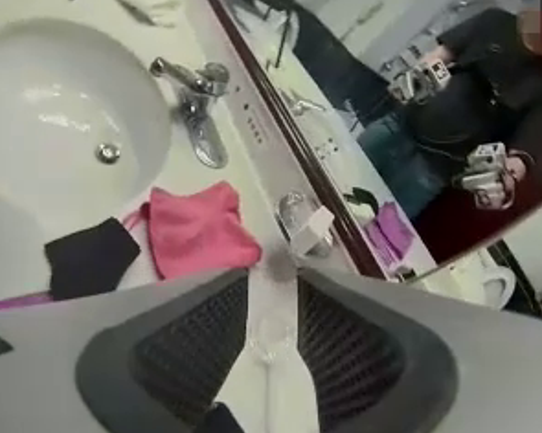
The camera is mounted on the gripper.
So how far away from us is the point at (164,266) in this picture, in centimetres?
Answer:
33.1
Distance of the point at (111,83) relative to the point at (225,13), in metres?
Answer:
0.324
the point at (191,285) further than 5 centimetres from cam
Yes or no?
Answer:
yes
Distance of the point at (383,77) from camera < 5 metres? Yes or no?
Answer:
yes
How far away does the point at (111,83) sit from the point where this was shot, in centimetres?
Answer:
46.9
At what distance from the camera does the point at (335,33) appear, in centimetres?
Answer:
170.2
